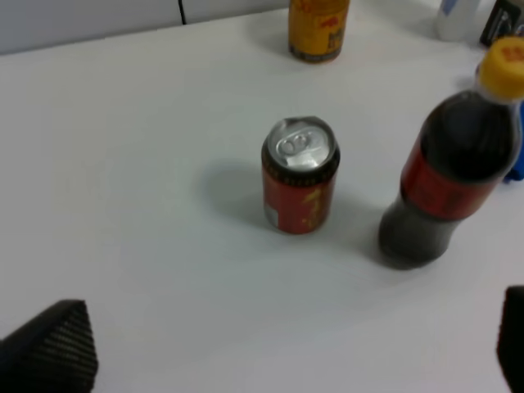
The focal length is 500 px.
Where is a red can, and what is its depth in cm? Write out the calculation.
Position in the image: (300, 176)
Edges: (263, 175), (335, 175)
Size in the image = 335 − 263 = 72 px
True size ≈ 5.7 cm
Distance from the camera = focal length × true size ÷ size in the image = 500 × 5.7 ÷ 72 = 39.6 cm
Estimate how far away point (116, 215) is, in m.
0.484
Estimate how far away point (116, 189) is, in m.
0.499
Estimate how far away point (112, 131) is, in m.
0.537
